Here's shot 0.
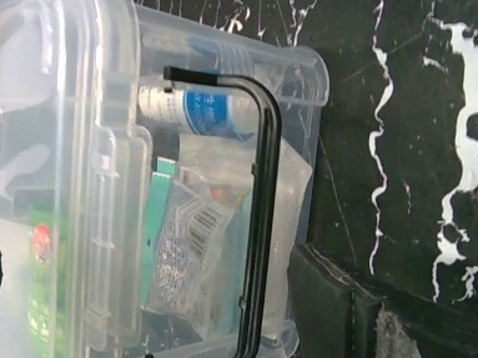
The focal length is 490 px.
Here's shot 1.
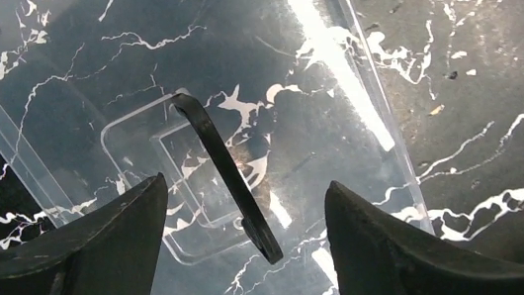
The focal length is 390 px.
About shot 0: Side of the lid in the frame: left.
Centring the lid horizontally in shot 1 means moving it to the right.
